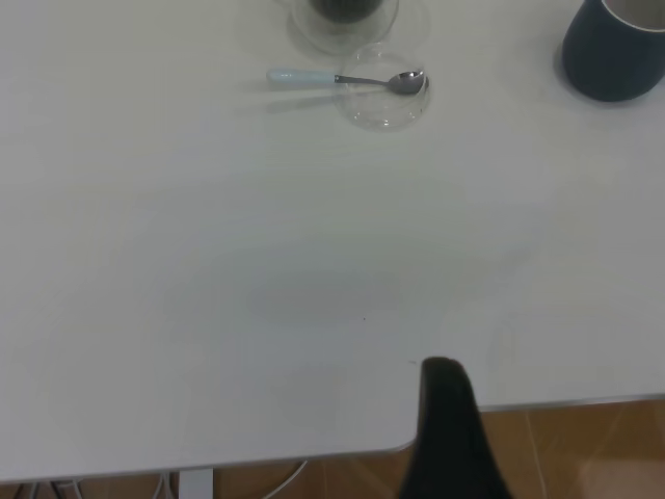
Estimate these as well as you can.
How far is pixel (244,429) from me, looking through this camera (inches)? 18
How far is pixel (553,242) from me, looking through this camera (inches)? 21
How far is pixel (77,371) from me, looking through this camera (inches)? 19
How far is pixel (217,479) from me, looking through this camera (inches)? 56
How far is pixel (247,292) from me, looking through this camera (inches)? 20
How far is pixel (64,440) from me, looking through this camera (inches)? 18
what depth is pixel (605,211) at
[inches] 21
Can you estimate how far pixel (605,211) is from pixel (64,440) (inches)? 18
